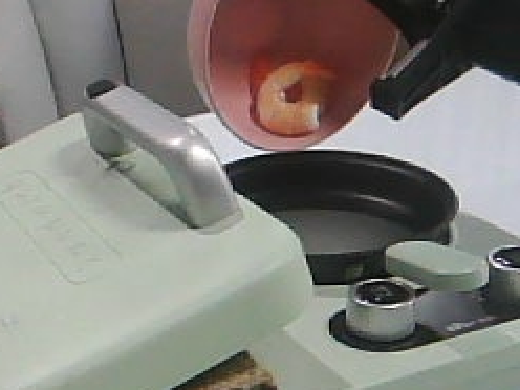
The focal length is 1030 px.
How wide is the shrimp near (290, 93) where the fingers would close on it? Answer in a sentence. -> The shrimp near (290, 93) is approximately 43 mm in width.
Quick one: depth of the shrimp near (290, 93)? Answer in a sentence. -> From where the picture was taken, the shrimp near (290, 93) is about 615 mm away.
